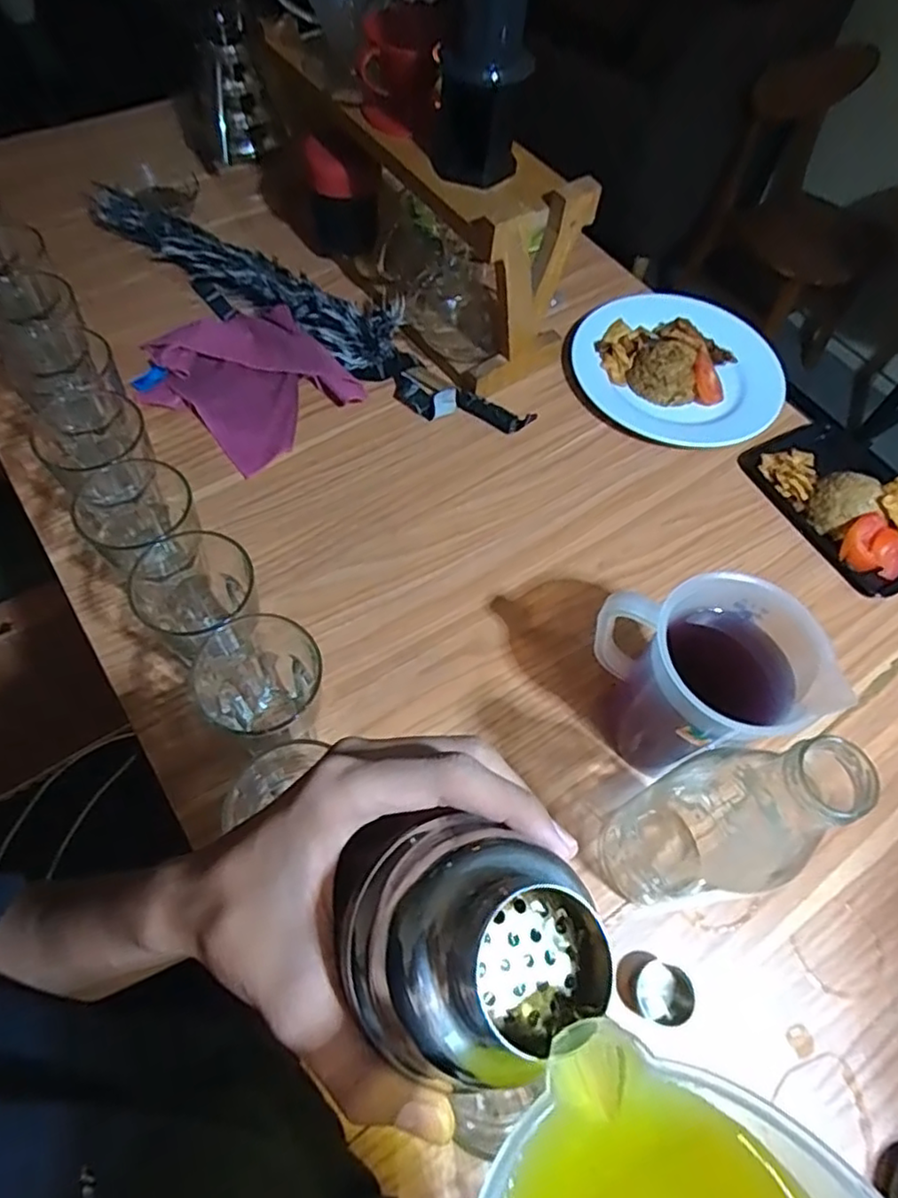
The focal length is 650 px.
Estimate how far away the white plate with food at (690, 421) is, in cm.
78.0
